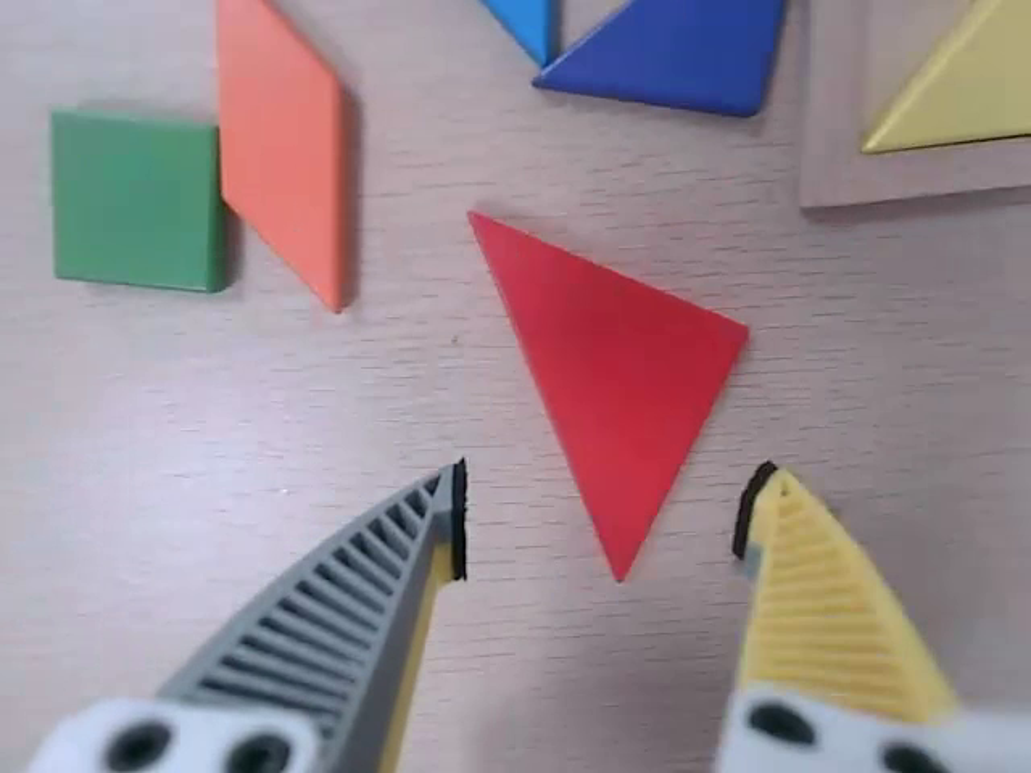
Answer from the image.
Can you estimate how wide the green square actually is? about 35 millimeters
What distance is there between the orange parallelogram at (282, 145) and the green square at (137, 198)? about 33 millimeters
